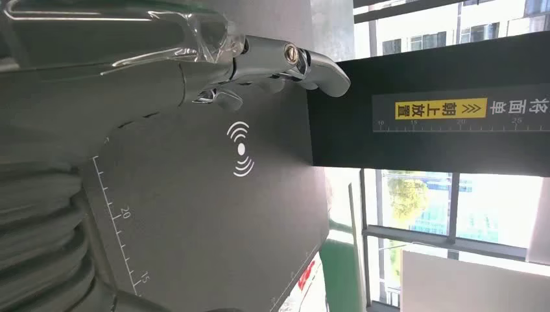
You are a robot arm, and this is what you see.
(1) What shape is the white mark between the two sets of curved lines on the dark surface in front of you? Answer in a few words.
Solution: A round dot
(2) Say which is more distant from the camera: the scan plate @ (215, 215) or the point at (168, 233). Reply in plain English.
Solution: The scan plate @ (215, 215) is deeper.
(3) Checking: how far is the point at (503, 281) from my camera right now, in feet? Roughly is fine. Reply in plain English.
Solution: Roughly 9 ft.
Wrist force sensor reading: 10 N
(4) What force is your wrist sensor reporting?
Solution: My wrist force sensor is reporting 10 N.
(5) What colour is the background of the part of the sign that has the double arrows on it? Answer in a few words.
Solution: Bright yellow
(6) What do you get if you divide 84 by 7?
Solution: 84 divided by 7 is 12.
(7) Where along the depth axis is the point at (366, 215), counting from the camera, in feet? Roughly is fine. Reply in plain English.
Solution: 12 ft from the camera.
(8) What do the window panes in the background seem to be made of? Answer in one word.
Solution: Glass
